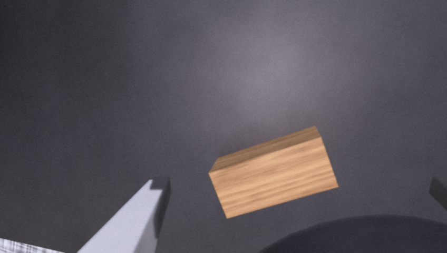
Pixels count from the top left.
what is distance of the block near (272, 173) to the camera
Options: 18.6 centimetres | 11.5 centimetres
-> 18.6 centimetres
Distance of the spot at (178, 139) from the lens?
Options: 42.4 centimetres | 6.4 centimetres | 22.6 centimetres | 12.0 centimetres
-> 22.6 centimetres
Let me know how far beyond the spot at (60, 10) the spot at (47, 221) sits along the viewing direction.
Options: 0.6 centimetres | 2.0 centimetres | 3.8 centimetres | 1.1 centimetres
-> 3.8 centimetres
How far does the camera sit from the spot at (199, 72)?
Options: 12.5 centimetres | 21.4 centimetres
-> 21.4 centimetres
